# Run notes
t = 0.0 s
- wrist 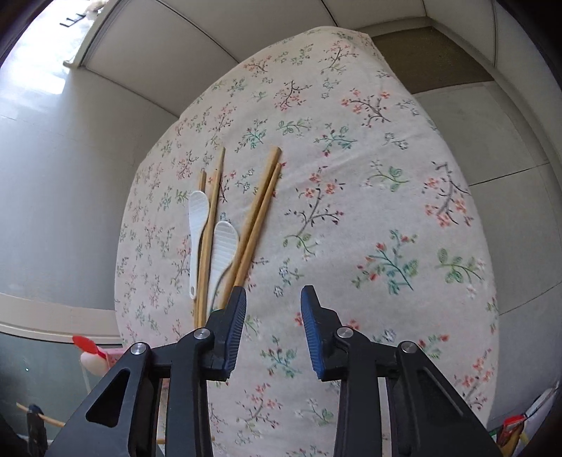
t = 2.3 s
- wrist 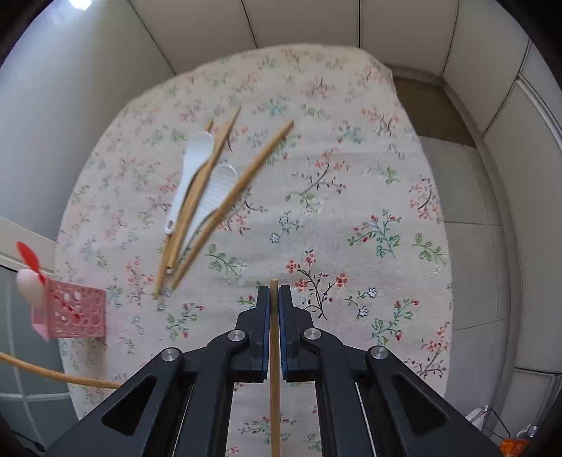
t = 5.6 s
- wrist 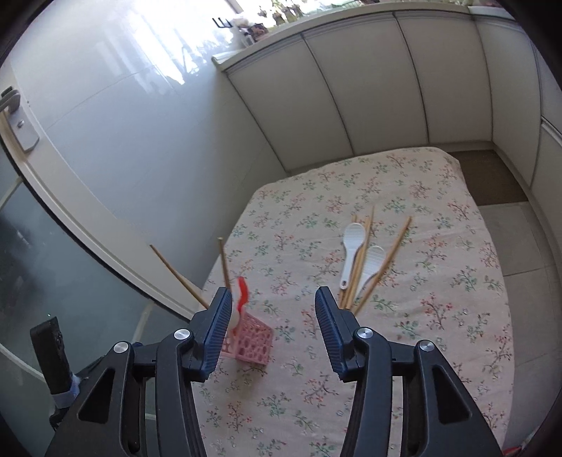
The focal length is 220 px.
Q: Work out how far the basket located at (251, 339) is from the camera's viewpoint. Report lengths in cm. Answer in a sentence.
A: That's 30.0 centimeters.
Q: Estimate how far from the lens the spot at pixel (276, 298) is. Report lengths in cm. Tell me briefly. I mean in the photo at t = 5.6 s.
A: Estimated at 39.9 centimeters.
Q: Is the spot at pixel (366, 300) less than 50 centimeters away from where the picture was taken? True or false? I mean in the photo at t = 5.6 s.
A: True.
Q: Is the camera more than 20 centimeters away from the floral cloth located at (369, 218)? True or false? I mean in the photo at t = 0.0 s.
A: False.
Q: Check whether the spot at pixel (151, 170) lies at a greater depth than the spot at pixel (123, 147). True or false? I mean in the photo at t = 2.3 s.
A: False.
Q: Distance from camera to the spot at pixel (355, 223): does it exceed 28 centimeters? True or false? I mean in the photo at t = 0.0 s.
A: False.
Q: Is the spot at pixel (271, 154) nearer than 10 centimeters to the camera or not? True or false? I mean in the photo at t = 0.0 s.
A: False.
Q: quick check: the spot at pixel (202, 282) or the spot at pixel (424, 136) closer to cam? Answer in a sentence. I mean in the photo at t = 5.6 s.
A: It looks like the spot at pixel (202, 282) is nearer.
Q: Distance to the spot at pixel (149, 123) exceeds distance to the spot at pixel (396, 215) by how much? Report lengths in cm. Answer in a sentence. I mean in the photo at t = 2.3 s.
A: The spot at pixel (149, 123) is farther by 13.2 centimeters.
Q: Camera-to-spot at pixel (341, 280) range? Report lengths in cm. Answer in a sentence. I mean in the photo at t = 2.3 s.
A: The depth is 17.8 centimeters.
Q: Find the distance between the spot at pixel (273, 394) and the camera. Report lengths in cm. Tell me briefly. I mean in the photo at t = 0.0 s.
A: Somewhere near 17.1 centimeters.
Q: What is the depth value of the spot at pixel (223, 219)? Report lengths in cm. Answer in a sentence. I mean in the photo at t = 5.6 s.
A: The spot at pixel (223, 219) sits about 75.8 centimeters away.
